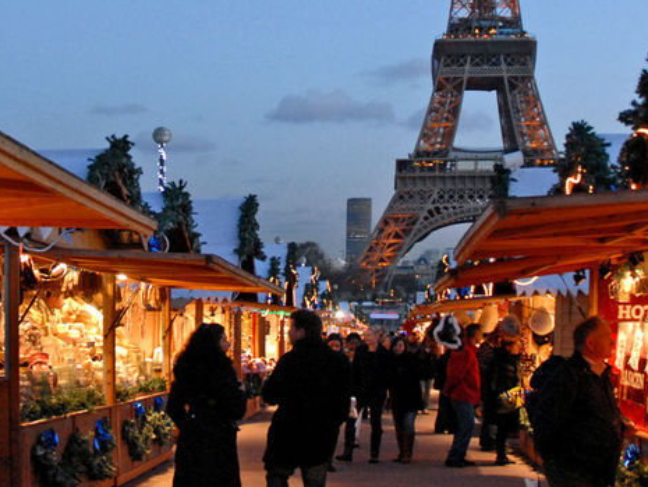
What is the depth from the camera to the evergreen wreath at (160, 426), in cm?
1216.4
